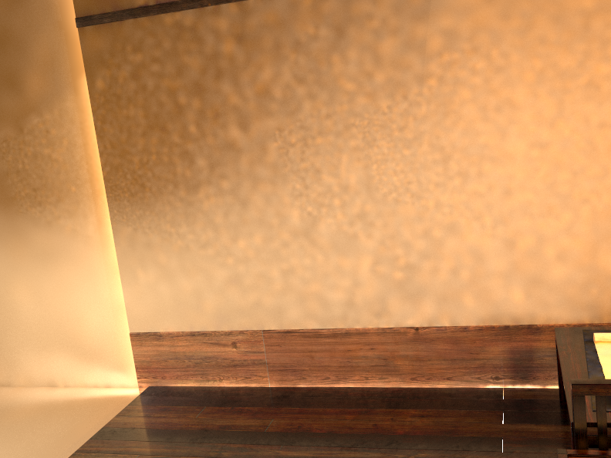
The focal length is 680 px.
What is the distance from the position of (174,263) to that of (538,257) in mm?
1877

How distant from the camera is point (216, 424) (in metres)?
3.37

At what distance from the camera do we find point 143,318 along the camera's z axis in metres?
3.86

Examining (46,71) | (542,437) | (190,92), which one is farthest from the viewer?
(46,71)

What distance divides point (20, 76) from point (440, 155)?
92.6 inches

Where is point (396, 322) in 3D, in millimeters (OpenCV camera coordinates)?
(459, 470, 3446)

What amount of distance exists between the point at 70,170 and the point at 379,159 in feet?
5.79

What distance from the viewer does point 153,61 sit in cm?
350

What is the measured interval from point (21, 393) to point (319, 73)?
2622 millimetres

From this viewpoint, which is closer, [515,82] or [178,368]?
[515,82]

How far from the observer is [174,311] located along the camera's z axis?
380 centimetres

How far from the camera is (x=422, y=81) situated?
314 cm

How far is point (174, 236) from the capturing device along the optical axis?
369 centimetres

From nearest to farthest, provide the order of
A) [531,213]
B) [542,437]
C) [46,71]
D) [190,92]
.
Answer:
[542,437], [531,213], [190,92], [46,71]

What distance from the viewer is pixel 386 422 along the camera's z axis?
317 cm

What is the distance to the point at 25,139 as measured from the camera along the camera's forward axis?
3880 millimetres

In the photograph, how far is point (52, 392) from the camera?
13.5ft

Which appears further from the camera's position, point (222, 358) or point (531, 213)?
point (222, 358)

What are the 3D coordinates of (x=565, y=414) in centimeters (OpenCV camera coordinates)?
(114, 82, 302)

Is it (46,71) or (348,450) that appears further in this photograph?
(46,71)

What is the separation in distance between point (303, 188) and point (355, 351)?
34.7 inches

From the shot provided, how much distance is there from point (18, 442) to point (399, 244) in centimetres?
217

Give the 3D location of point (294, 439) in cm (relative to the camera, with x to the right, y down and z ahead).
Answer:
(-5, 95, 313)
